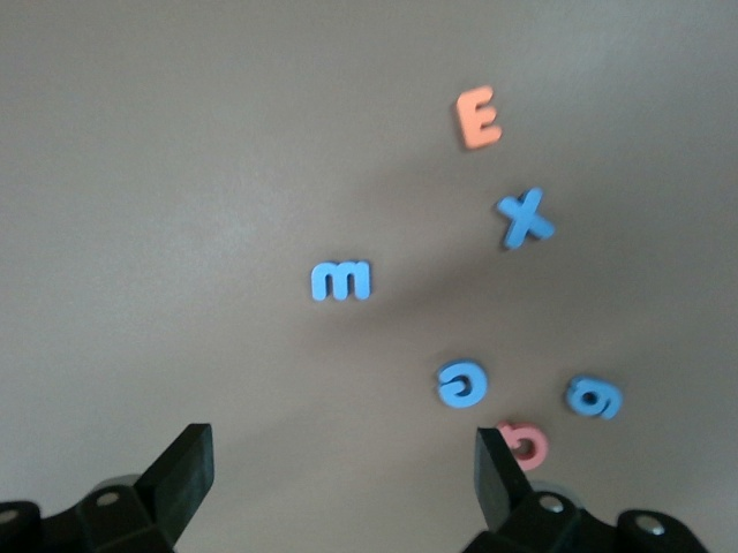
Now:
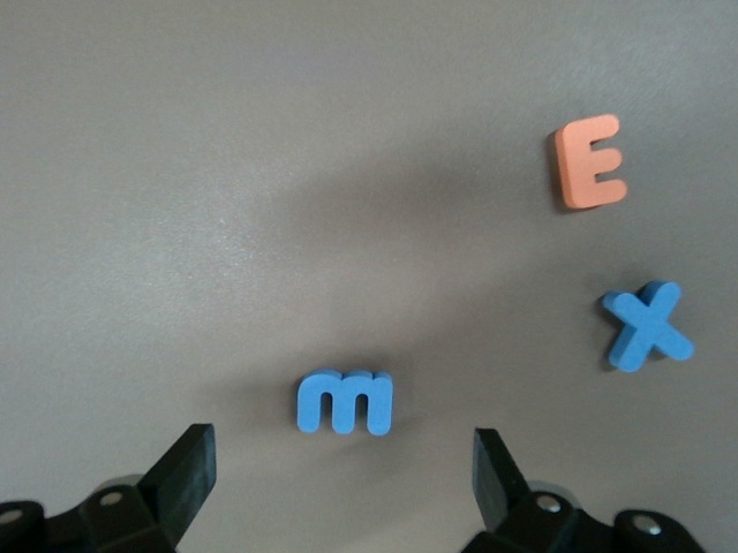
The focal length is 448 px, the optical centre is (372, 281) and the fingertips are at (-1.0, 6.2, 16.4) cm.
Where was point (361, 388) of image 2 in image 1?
[349, 270]
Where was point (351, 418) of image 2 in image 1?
[344, 289]
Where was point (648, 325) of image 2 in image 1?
[524, 216]
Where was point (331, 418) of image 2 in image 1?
[333, 292]
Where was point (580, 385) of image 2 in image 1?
[487, 261]
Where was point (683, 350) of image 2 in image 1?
[547, 231]
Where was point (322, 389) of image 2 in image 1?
[325, 272]
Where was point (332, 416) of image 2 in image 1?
[333, 290]
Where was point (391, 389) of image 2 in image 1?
[368, 270]
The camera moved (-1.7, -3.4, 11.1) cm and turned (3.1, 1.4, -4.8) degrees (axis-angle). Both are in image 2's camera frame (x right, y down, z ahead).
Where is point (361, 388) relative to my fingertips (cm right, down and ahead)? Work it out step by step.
Match in image 1: (349, 270)
Lens distortion: small
Without the rotation = (349, 270) rotated by (-3.1, -1.4, 4.8) degrees = (338, 292)
Shift in y = 292 - 388 = -96 px
Pixels from centre = 292 - 281 = 11 px
Depth = (focal length × move down - pixels from centre × move ahead) / shift = (448 × (-3.4) - 11 × 11.1) / (-96) = (-1523.2 - 122.1) / (-96) = -1645.3 / (-96) = 17.1 cm
Right of the camera = (x - centre x) × depth / focal length = (361 - 372) × 17.1 / 448 = -0.4 cm
Down from the camera = (y - centre y) × depth / focal length = (388 - 281) × 17.1 / 448 = 4.1 cm
Offset = (right, down, depth) - fingertips = (-0.4, 4.1, 17.1) - (-1.0, 6.2, 16.4) = (0.6, -2.1, 0.7) cm
If I closed now, would that point be between the fingertips? no
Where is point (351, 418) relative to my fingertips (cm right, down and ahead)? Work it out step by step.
Match in image 1: (344, 289)
Lens distortion: small
Without the rotation = (344, 289) rotated by (-3.1, -1.4, 4.8) degrees = (331, 310)
Shift in y = 310 - 418 = -108 px
Pixels from centre = 310 - 281 = 29 px
Depth = (focal length × move down - pixels from centre × move ahead) / shift = (448 × (-3.4) - 29 × 11.1) / (-108) = (-1523.2 - 321.9) / (-108) = -1845.1 / (-108) = 17.1 cm
Right of the camera = (x - centre x) × depth / focal length = (351 - 372) × 17.1 / 448 = -0.8 cm
Down from the camera = (y - centre y) × depth / focal length = (418 - 281) × 17.1 / 448 = 5.2 cm
Offset = (right, down, depth) - fingertips = (-0.8, 5.2, 17.1) - (-1.0, 6.2, 16.4) = (0.2, -1.0, 0.7) cm
If I closed now, would that point be between the fingertips? maybe
